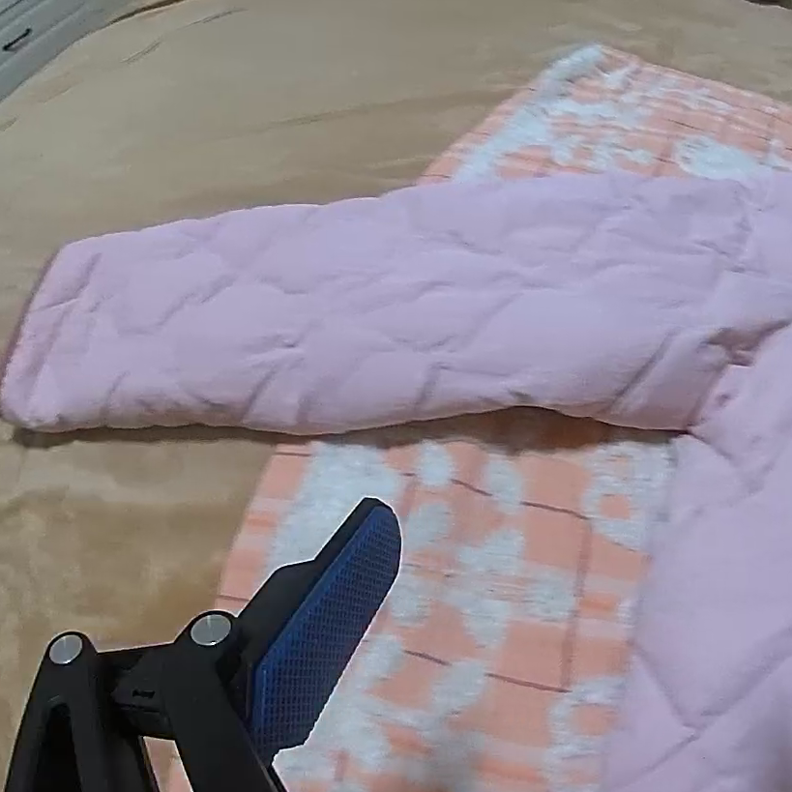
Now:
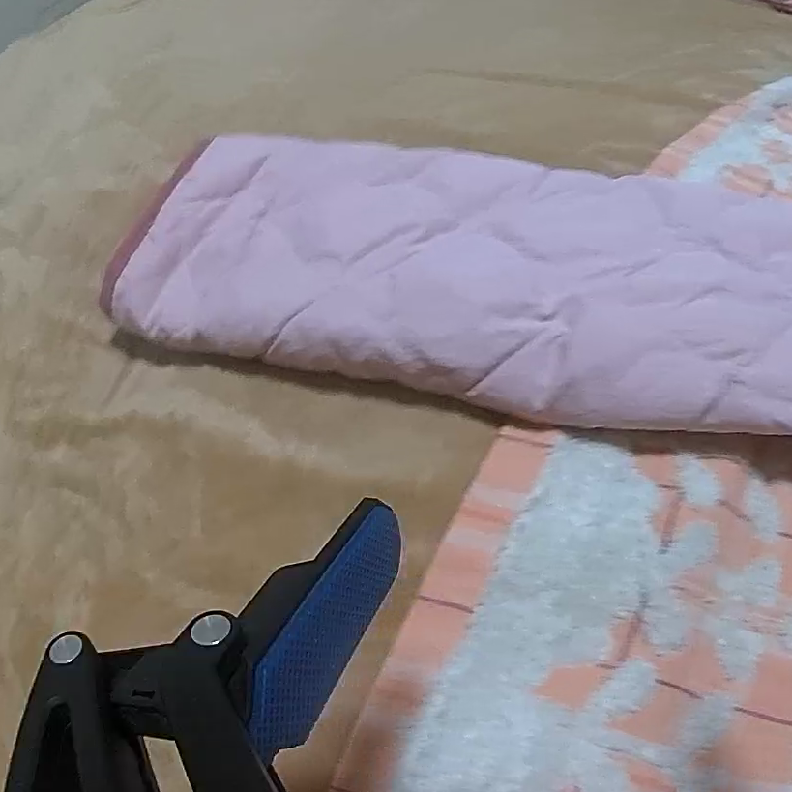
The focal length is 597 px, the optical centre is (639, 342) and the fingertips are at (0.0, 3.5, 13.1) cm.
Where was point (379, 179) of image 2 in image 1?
[180, 252]
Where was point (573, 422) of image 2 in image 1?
[325, 430]
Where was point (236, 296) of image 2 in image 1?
[81, 380]
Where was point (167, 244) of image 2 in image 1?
[31, 349]
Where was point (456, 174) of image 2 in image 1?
[240, 230]
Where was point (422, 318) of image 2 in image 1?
[196, 368]
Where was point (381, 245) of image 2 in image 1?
[177, 310]
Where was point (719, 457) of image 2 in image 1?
[456, 439]
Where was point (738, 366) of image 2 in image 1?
[447, 352]
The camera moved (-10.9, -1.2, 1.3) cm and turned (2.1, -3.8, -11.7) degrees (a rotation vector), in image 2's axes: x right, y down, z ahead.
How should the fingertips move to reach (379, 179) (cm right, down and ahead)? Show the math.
Same point in image 1: (180, 252)
Lens distortion: too large to triangulate
Estimated depth ≈ 29.2 cm
Right of the camera ≈ -14.1 cm
Down from the camera ≈ -8.8 cm
Offset = (right, down, depth) - fingertips = (-14.1, -8.8, 29.2) - (0.0, 3.5, 13.1) = (-14.1, -12.3, 16.1) cm
Is that point where the fingertips would close? no
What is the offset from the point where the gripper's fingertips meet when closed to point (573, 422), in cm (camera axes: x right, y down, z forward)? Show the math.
Same point in image 1: (325, 430)
Lens distortion: too large to triangulate
Estimated depth ≈ 24.0 cm
Right of the camera = (x - centre x) · depth / focal length = (573 - 639) · 24.0 / 597 = -2.7 cm
Down from the camera = (y - centre y) · depth / focal length = (422 - 342) · 24.0 / 597 = 3.2 cm
Offset = (right, down, depth) - fingertips = (-2.7, 3.2, 24.0) - (0.0, 3.5, 13.1) = (-2.7, -0.3, 10.9) cm
Is that point where the fingertips would close? no
